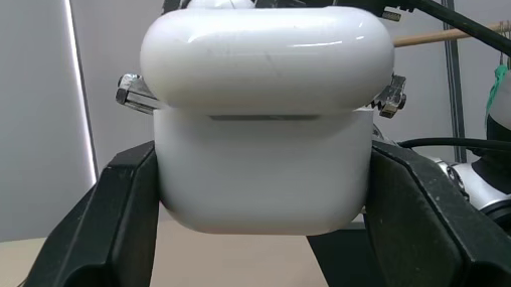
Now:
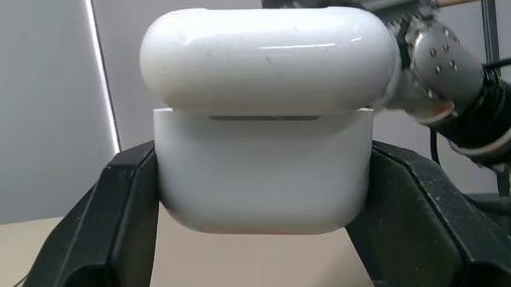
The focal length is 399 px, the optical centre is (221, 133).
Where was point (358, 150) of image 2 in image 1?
on the gripper
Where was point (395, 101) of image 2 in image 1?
hidden
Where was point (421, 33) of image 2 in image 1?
hidden
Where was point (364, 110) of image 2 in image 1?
on the gripper
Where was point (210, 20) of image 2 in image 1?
on the gripper
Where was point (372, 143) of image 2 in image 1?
on the gripper
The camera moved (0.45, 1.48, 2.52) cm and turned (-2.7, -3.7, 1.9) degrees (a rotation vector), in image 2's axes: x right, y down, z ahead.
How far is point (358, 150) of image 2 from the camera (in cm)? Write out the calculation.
In image 1: it moves with the camera, so can't triangulate
Depth: about 8.4 cm
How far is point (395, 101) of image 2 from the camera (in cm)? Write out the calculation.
In image 1: hidden, so can't triangulate
Depth: about 26.2 cm
